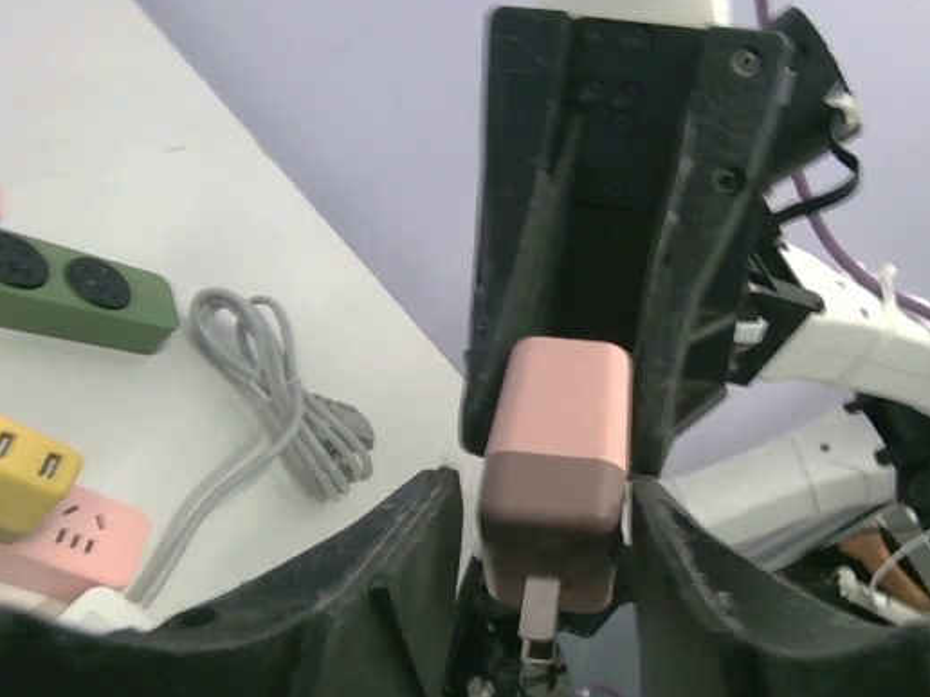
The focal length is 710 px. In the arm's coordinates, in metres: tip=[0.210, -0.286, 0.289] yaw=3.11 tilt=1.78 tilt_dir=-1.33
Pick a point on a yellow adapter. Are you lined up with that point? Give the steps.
Yellow adapter: at (29, 469)
Spot straight below the gripper: (546, 481)
Error right in the image ≈ -0.074 m
Error up in the image ≈ 0.101 m
Image right, in the arm's axes = (cos(yaw), sin(yaw)) = (cos(3.11), sin(3.11)) = (-1.000, 0.032)
Image up, in the arm's axes = (-sin(yaw), cos(yaw)) = (-0.032, -1.000)
Move = error right × image right + error up × image up = -0.074 × (-1.000, 0.032) + 0.101 × (-0.032, -1.000) = (0.071, -0.103) m
Goal = tip + move = (0.210, -0.286) + (0.071, -0.103) = (0.281, -0.389) m
Distance to move = √(0.071² + (-0.103)²) = 0.125 m
Lined up (within 0.02 m)? 0.125 ≥ 0.02, so no
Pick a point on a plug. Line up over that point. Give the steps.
Plug: at (89, 543)
Spot straight below the gripper: (546, 481)
Error right in the image ≈ -0.035 m
Error up in the image ≈ 0.123 m (as if seen from straight overhead; perspective puts the point's pixel below the landing spot)
Image right, in the arm's axes = (cos(yaw), sin(yaw)) = (cos(3.11), sin(3.11)) = (-1.000, 0.032)
Image up, in the arm's axes = (-sin(yaw), cos(yaw)) = (-0.032, -1.000)
Move = error right × image right + error up × image up = -0.035 × (-1.000, 0.032) + 0.123 × (-0.032, -1.000) = (0.031, -0.124) m
Goal = tip + move = (0.210, -0.286) + (0.031, -0.124) = (0.241, -0.410) m
Distance to move = √(0.031² + (-0.124)²) = 0.128 m
Lined up before the move (within 0.02 m)? 0.128 ≥ 0.02, so no
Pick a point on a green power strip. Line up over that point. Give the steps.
Green power strip: at (45, 289)
Spot straight below the gripper: (546, 481)
Error right in the image ≈ -0.137 m
Error up in the image ≈ 0.233 m
Image right, in the arm's axes = (cos(yaw), sin(yaw)) = (cos(3.11), sin(3.11)) = (-1.000, 0.032)
Image up, in the arm's axes = (-sin(yaw), cos(yaw)) = (-0.032, -1.000)
Move = error right × image right + error up × image up = -0.137 × (-1.000, 0.032) + 0.233 × (-0.032, -1.000) = (0.130, -0.237) m
Goal = tip + move = (0.210, -0.286) + (0.130, -0.237) = (0.340, -0.523) m
Distance to move = √(0.130² + (-0.237)²) = 0.270 m
Lined up before the move (within 0.02 m)? 0.270 ≥ 0.02, so no
